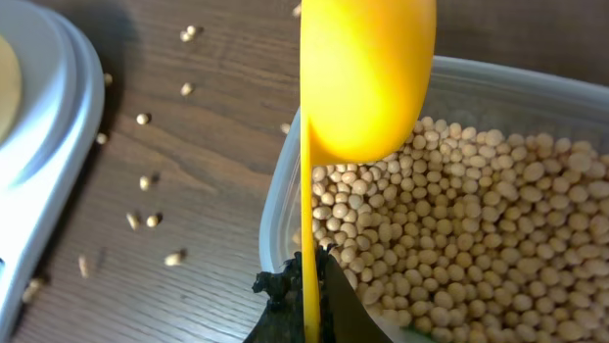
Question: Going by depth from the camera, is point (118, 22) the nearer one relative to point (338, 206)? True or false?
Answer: false

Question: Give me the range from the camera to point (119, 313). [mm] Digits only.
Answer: 194

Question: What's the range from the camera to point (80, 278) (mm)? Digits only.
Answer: 202

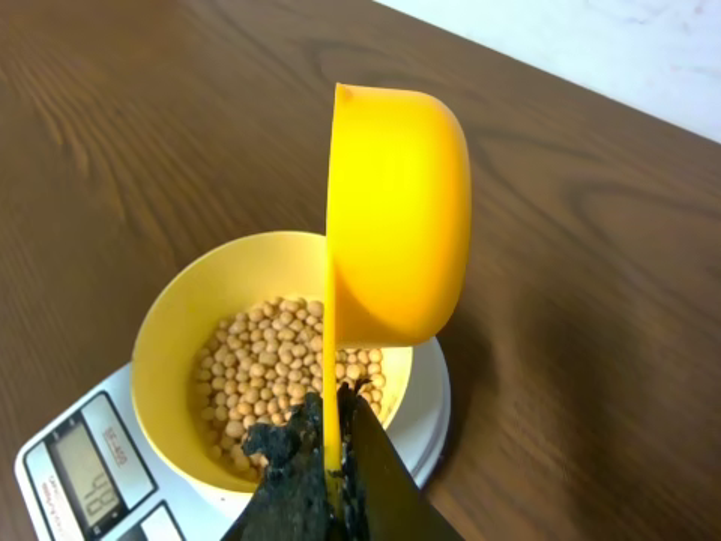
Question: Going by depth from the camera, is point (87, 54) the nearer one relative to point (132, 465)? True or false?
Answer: false

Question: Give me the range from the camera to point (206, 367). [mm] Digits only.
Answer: 235

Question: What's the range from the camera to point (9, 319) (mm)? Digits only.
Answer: 315

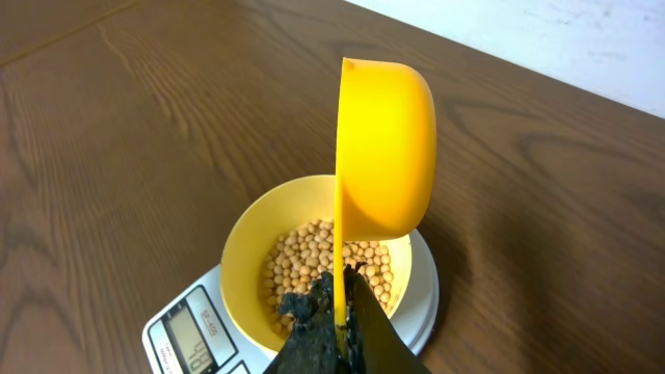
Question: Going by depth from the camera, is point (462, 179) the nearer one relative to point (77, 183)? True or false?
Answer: true

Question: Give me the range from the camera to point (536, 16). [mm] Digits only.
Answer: 355

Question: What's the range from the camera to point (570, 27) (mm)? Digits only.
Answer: 337

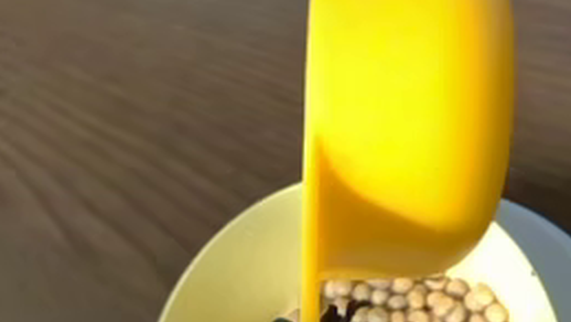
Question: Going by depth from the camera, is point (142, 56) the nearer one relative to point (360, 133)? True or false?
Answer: false

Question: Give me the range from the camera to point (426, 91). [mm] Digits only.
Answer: 96

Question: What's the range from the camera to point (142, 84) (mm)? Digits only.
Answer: 412

